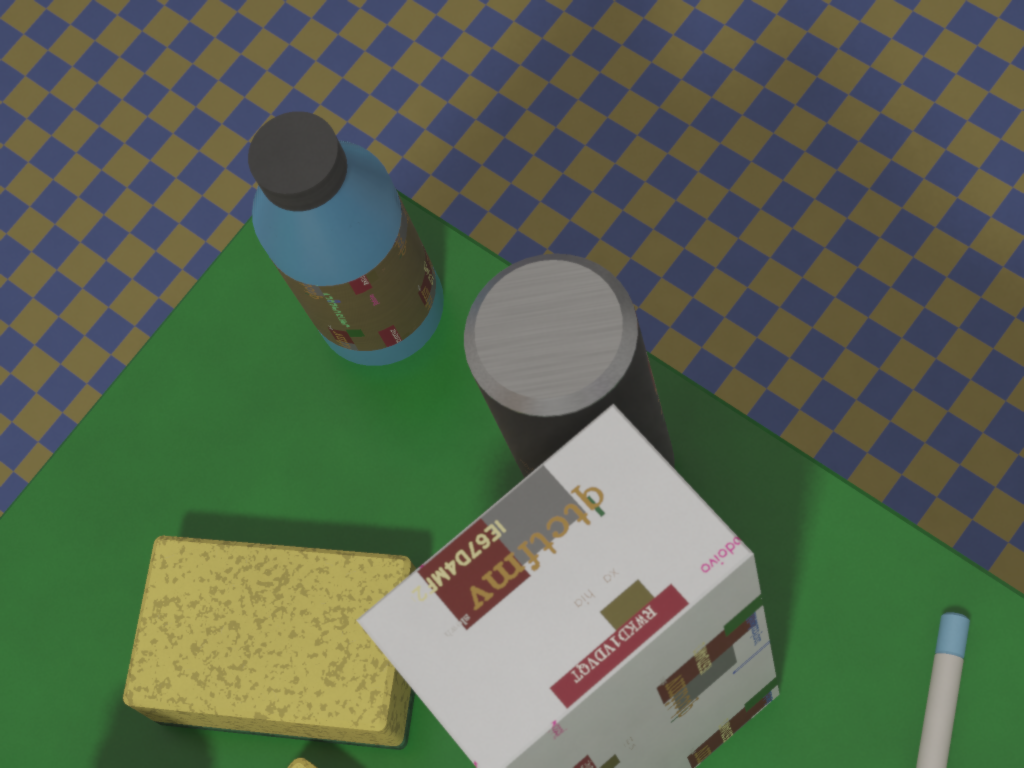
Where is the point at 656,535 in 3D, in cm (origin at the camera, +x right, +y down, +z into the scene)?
(3.8, 4.0, 52.1)

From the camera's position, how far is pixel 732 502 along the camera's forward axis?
0.702 metres

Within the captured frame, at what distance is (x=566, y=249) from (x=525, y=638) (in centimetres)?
126.7

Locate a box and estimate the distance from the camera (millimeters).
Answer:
[586, 618], 516 millimeters

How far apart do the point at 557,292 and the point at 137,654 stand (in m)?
0.205

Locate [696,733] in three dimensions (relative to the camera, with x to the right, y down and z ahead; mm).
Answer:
(59, 112, 631)

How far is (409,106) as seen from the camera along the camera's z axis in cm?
185.0

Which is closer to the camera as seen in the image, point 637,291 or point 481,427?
point 481,427

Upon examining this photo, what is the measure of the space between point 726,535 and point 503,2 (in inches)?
55.75

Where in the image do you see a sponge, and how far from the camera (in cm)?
(268, 643), 67.3 cm

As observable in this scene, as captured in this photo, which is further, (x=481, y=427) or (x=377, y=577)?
(x=481, y=427)

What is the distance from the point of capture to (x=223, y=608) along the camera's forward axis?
68.0 cm

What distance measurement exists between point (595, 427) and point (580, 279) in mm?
74

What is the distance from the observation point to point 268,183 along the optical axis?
63.6 centimetres

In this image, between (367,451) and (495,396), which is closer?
(495,396)

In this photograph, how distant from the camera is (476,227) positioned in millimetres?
1793

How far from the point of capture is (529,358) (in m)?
0.589

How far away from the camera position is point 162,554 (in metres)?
0.691

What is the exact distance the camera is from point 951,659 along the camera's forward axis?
2.165ft
